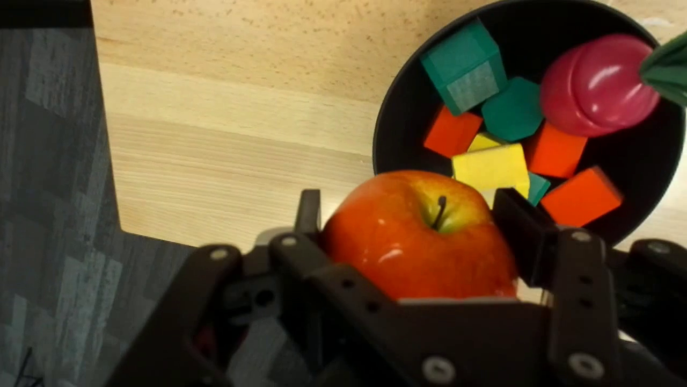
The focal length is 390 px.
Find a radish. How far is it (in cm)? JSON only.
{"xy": [596, 86], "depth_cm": 20.0}
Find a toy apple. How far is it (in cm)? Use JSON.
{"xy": [418, 241], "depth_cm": 13.2}
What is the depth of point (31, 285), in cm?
181.8
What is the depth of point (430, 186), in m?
0.15
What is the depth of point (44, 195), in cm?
158.2
